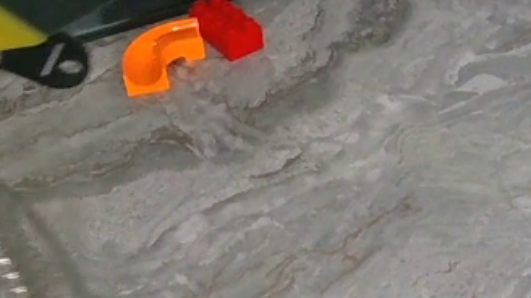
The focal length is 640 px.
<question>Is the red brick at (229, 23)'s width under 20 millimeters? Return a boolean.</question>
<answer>false</answer>
